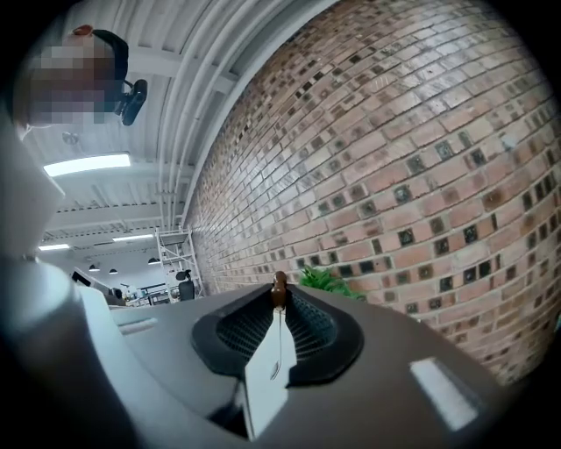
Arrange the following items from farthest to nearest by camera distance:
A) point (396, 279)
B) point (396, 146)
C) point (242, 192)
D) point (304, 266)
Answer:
point (242, 192), point (304, 266), point (396, 279), point (396, 146)

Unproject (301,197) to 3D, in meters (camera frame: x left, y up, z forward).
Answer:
(-0.082, 0.095, 0.538)

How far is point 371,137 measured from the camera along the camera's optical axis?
12.96 inches

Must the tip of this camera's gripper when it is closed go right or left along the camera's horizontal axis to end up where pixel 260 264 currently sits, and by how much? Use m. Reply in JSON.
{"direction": "left", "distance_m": 0.116}

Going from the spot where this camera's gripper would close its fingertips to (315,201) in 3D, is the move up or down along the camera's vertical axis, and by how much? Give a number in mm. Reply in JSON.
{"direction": "up", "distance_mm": 127}

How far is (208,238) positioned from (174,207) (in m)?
1.749

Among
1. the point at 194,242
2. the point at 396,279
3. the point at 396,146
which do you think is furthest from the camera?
the point at 194,242

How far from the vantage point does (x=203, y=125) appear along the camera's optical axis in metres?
1.426

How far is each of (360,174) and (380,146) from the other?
109 millimetres

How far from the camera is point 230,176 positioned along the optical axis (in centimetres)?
94.2

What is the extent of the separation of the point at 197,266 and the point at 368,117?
108.82 inches

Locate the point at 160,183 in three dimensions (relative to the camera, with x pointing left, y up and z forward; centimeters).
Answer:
(186.2, 57.1, 159.2)

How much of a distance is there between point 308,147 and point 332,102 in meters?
0.209

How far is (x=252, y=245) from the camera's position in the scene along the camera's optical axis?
0.809 metres

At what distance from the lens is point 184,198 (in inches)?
109.05

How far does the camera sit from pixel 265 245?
723 mm

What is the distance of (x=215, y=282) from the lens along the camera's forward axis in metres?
1.502

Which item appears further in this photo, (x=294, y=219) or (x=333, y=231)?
(x=294, y=219)

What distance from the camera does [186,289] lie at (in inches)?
58.00

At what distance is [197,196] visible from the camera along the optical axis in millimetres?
1707

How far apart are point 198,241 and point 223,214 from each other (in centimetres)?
119.1

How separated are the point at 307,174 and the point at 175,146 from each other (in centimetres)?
161.7

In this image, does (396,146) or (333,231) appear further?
(333,231)

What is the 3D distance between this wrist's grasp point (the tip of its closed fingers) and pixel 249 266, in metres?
0.829

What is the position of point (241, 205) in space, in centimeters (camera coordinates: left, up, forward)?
(26.6, 10.1, 86.3)

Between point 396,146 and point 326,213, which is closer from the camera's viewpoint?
point 396,146

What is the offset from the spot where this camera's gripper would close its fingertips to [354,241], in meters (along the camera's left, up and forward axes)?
(-0.250, -0.017, 0.298)
